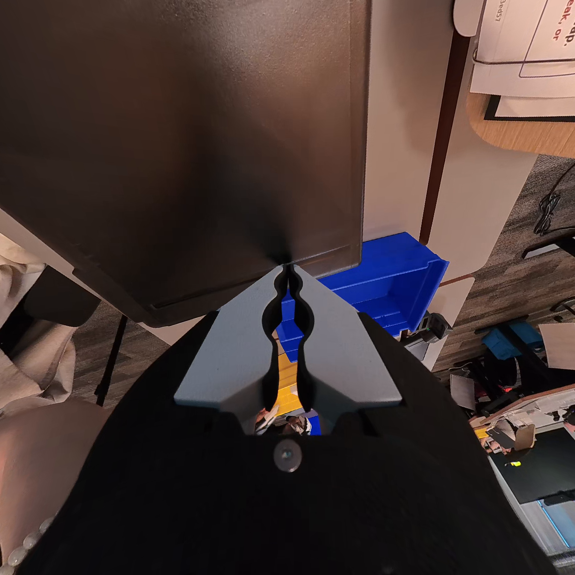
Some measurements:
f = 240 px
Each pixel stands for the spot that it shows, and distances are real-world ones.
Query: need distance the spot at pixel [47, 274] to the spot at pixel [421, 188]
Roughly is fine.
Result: About 63 cm apart.
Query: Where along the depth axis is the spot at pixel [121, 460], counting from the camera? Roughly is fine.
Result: 5 cm.
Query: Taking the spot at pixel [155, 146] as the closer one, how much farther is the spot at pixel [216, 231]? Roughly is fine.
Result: The spot at pixel [216, 231] sits 3 cm further back.
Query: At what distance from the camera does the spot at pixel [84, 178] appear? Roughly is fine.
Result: Maybe 10 cm.
